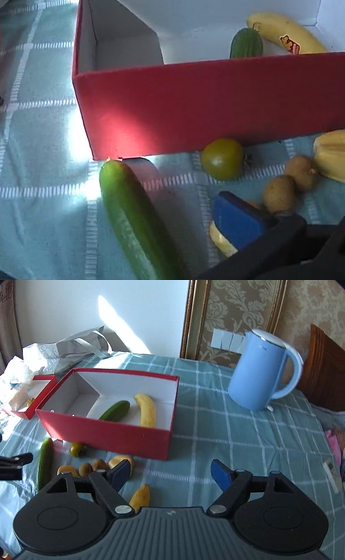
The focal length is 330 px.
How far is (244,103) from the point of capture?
0.249 meters

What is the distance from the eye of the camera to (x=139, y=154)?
0.917 ft

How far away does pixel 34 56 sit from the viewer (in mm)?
368

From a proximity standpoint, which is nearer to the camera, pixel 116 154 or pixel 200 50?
pixel 116 154

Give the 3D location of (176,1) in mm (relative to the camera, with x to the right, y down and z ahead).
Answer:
(8, -158, 361)

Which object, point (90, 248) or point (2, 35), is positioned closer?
point (90, 248)

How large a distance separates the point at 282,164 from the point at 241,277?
0.762ft

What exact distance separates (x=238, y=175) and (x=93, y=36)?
222 mm

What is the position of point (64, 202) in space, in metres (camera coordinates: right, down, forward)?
(-0.085, 0.052, 0.256)

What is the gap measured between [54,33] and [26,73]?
0.082 m

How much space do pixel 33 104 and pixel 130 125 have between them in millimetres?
137

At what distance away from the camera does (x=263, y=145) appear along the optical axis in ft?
0.974

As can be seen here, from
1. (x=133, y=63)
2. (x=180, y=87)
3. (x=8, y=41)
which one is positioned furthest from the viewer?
(x=8, y=41)

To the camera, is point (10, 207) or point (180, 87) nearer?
point (180, 87)

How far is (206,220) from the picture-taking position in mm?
251

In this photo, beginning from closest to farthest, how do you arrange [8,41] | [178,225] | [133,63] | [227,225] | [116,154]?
[227,225] < [178,225] < [116,154] < [133,63] < [8,41]

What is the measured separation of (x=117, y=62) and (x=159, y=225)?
206 mm

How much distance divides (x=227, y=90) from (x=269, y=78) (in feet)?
0.109

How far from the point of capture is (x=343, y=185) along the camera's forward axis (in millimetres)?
271

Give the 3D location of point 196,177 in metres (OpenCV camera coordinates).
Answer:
(0.020, 0.031, 0.274)

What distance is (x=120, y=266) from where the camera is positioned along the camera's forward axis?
0.746 ft

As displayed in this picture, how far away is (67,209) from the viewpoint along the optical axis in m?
0.252

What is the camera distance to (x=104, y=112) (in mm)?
235
